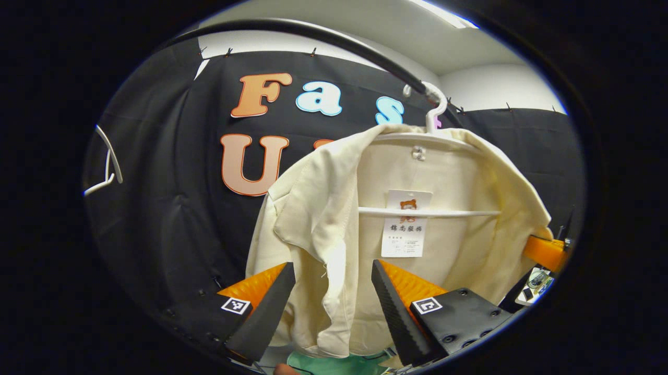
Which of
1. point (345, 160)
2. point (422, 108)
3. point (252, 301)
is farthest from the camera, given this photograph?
point (422, 108)

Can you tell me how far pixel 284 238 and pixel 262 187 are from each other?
0.670m

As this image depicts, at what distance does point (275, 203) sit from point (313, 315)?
0.194m

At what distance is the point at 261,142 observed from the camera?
0.727 metres

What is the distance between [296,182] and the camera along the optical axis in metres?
0.183

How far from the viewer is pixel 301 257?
0.589 feet

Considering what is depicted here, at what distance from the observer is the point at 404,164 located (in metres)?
0.185

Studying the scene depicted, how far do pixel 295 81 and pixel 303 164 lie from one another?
88.8 cm

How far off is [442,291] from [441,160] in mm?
172

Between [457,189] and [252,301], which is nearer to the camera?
[252,301]

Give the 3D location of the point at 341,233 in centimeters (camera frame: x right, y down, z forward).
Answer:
(0.8, 4.9, 15.9)

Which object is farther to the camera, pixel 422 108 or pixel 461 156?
pixel 422 108

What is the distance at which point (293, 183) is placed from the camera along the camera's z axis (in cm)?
18.4

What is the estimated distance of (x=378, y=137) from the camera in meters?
0.176

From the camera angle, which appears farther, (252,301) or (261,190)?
(261,190)

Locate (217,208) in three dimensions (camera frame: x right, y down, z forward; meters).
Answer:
(-0.628, 0.112, 0.747)

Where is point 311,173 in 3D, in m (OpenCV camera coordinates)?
(-0.024, -0.020, 0.177)

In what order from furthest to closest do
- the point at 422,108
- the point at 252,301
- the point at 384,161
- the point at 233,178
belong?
the point at 422,108 > the point at 233,178 > the point at 384,161 > the point at 252,301

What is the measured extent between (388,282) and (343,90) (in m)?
1.036

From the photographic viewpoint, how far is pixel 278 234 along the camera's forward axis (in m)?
0.175

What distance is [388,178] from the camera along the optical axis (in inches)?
7.40

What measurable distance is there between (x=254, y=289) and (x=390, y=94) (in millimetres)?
1229

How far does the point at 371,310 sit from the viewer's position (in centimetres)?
20.5
